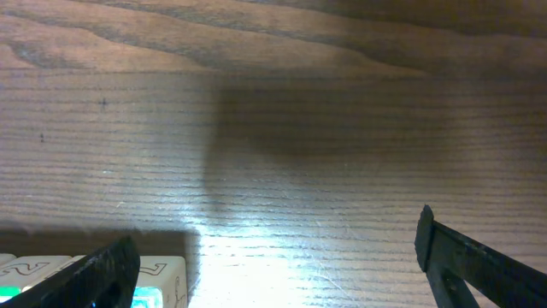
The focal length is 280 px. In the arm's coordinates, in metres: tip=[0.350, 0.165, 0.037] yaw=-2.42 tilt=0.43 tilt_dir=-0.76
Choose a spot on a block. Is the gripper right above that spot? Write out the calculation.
Block: at (26, 269)
Going straight down, the gripper lands at: (274, 221)
Offset right in the image ≈ -0.115 m
Offset up in the image ≈ -0.020 m
Image right, in the arm's axes = (cos(yaw), sin(yaw)) = (cos(-2.42), sin(-2.42)) = (-0.751, -0.661)
Image up, in the arm's axes = (-sin(yaw), cos(yaw)) = (0.661, -0.751)
Move = offset right × image right + offset up × image up = -0.115 × (-0.751, -0.661) + (-0.020) × (0.661, -0.751) = (0.073, 0.091) m
New position = tip + move = (0.350, 0.165) + (0.073, 0.091) = (0.423, 0.256) m
Distance to move = √(0.073² + 0.091²) = 0.117 m
Lined up (within 0.02 m)? 0.117 ≥ 0.02, so no
